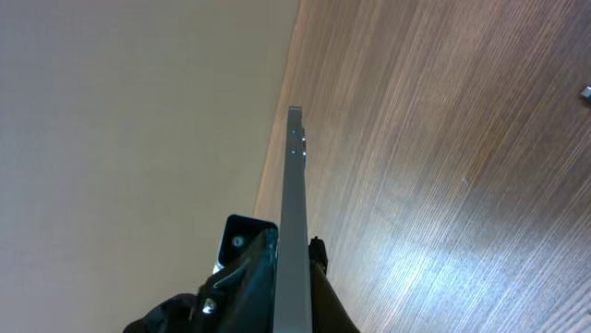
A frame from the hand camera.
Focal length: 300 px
> The surface at <375, 262> is how far from the camera? Report lengths in cm. Round it. Number only.
47
> Check if the surface at <138, 68> is closer to camera than the surface at <492, 129>. (Y/N)
N
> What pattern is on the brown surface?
It has thin, streaky grain lines running along it.
> distance camera the spot at <443, 139>
Report lengths in cm. Round it. Number only.
37
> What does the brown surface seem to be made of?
It seems to be made of wood or a wood-look laminate.
> From the camera's point of view, is the surface at <416, 50> or the surface at <145, 133> farther away?
surface at <145, 133>
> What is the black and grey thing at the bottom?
part of a gripper
